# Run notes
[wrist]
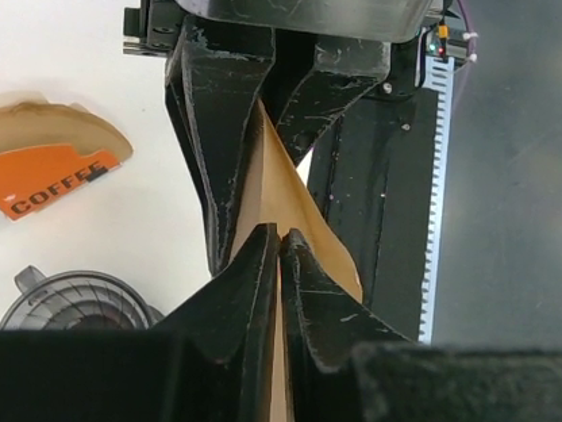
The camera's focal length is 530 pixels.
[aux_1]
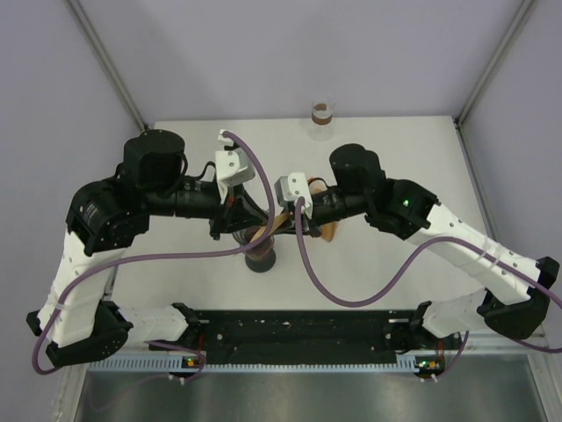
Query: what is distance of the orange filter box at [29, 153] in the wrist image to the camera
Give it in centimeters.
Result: 46.9
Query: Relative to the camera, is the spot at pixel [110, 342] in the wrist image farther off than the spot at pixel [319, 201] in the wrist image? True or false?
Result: False
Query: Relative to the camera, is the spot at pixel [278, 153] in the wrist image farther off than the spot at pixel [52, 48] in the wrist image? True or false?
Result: False
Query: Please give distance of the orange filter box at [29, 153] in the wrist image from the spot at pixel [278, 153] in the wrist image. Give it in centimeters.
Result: 38.4
